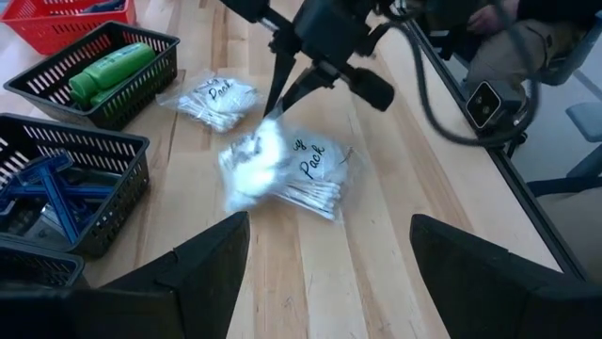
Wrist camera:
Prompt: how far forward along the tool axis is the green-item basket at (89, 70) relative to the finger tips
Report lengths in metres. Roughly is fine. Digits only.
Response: 0.26

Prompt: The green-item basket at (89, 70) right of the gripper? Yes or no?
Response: no

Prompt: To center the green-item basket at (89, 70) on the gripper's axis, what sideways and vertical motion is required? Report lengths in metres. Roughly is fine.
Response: left: 0.25, up: 0.05

